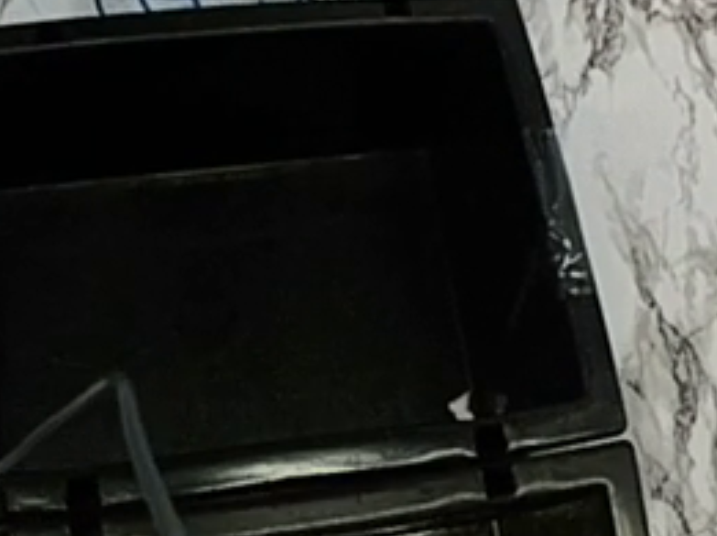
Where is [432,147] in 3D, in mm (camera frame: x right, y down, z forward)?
(24, -38, 301)

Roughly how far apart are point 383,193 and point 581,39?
0.106 m

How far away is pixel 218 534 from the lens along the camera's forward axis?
191mm

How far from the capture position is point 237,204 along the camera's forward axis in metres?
0.293

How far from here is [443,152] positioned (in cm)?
29.2

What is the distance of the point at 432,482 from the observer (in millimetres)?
201

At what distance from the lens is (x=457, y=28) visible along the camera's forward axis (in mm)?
244

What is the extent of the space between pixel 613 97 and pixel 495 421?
17.3 cm

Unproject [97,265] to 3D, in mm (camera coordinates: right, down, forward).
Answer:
(-79, -1, 280)

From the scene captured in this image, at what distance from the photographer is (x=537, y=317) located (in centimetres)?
23.9

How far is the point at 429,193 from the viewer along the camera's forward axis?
11.98 inches

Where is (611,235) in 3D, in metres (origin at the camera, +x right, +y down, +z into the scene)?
(0.087, -0.011, 0.318)

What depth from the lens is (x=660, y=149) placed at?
13.11 inches

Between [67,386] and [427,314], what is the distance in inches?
4.37

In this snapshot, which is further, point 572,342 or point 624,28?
point 624,28

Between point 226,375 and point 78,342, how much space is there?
0.045m

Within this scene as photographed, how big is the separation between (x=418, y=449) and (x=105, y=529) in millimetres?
69

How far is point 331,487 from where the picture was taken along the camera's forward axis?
0.649 ft

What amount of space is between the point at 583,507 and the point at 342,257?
114mm
